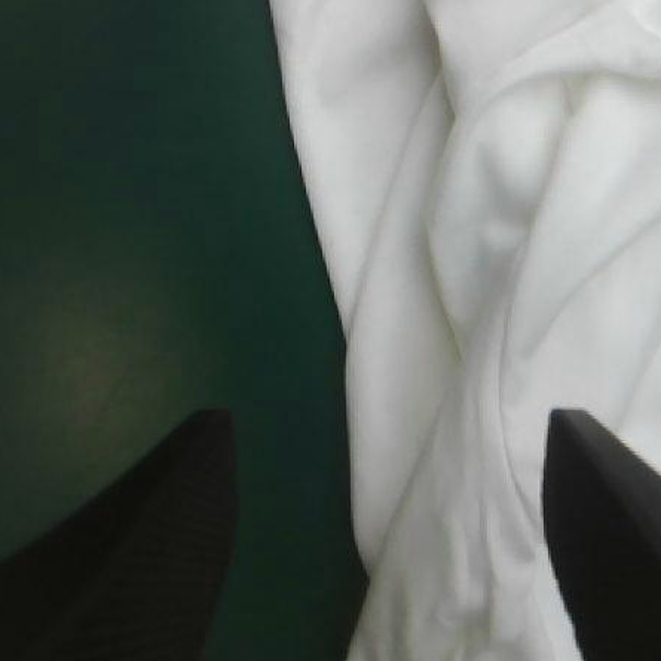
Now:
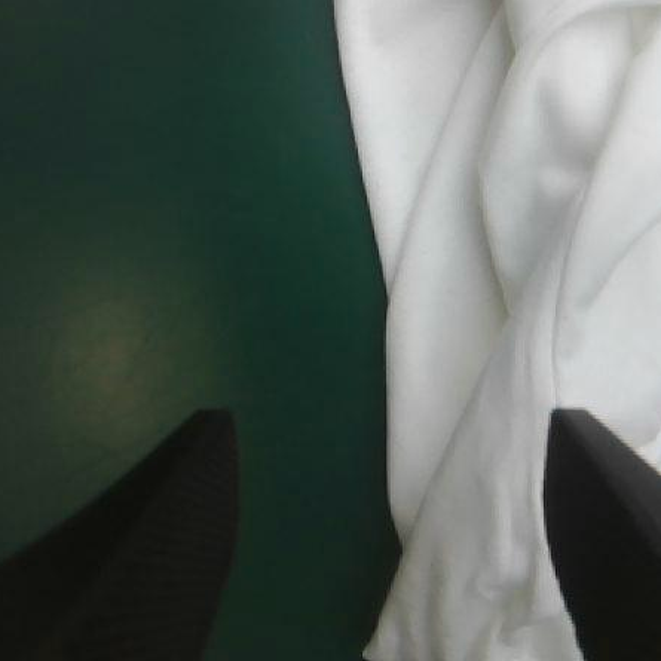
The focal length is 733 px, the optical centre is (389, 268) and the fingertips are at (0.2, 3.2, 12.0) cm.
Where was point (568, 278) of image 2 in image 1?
[511, 331]
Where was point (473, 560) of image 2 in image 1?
[433, 592]
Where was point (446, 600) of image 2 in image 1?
[410, 629]
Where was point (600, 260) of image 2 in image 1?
[541, 314]
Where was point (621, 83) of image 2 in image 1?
[557, 145]
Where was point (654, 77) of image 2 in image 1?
[587, 140]
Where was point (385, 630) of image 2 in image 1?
[355, 657]
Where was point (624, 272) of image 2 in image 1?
[563, 325]
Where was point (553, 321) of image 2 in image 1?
[498, 371]
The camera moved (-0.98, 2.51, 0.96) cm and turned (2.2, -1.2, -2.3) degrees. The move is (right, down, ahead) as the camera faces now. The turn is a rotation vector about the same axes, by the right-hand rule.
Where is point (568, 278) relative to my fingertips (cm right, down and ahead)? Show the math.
Same point in image 1: (511, 331)
Lens distortion: small
With the camera's turn undone = (511, 331) rotated by (-2.2, 1.2, 2.3) degrees = (524, 365)
Shift in y = 365 - 278 = 87 px
Pixels from centre = 365 - 268 = 97 px
Depth = (focal length * move down - pixels from centre * move ahead) / shift = (733 * 2.51 - 97 * 0.96) / 87 = (1839.83 - 93.12) / 87 = 1746.71 / 87 = 20.1 cm
Right of the camera = (x - centre x) * depth / focal length = (568 - 389) * 20.1 / 733 = 4.9 cm
Down from the camera = (y - centre y) * depth / focal length = (278 - 268) * 20.1 / 733 = 0.3 cm
From the fingertips = (right, down, depth) - fingertips = (4.9, 0.3, 20.1) - (0.2, 3.2, 12.0) = (4.7, -2.9, 8.1) cm
Between the fingers? no
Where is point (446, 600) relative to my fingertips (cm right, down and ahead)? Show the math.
Same point in image 1: (410, 629)
Lens distortion: small
With the camera's turn undone = (410, 629) rotated by (-2.2, 1.2, 2.3) degrees = (411, 666)
Shift in y = 666 - 600 = 66 px
Pixels from centre = 666 - 268 = 398 px
Depth = (focal length * move down - pixels from centre * move ahead) / shift = (733 * 2.51 - 398 * 0.96) / 66 = (1839.83 - 382.08) / 66 = 1457.75 / 66 = 22.1 cm
Right of the camera = (x - centre x) * depth / focal length = (446 - 389) * 22.1 / 733 = 1.7 cm
Down from the camera = (y - centre y) * depth / focal length = (600 - 268) * 22.1 / 733 = 10.0 cm
From the fingertips = (right, down, depth) - fingertips = (1.7, 10.0, 22.1) - (0.2, 3.2, 12.0) = (1.5, 6.8, 10.1) cm
Between the fingers? no
